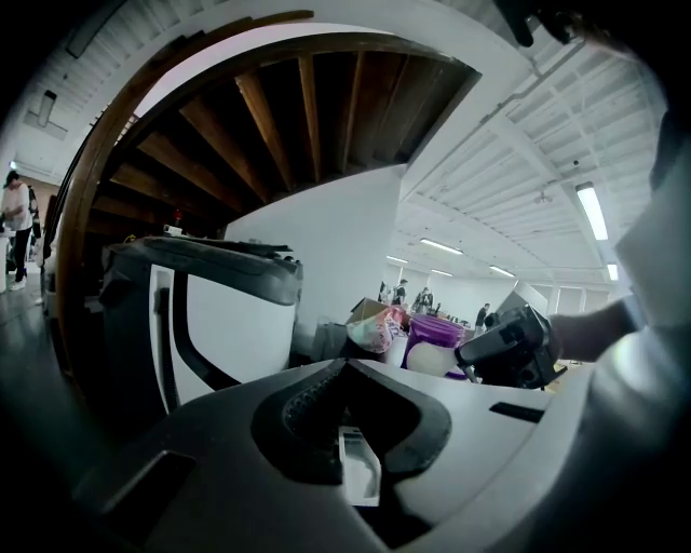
### Compute the depth of the scoop at pixel [437, 361] in camera coordinates.
15.6 cm

### What distance is there between the scoop at pixel [437, 361] and the point at [251, 185]?
155.4 cm

### Work out how far the point at [308, 290] is from the camera's viewpoint.
161.5 cm

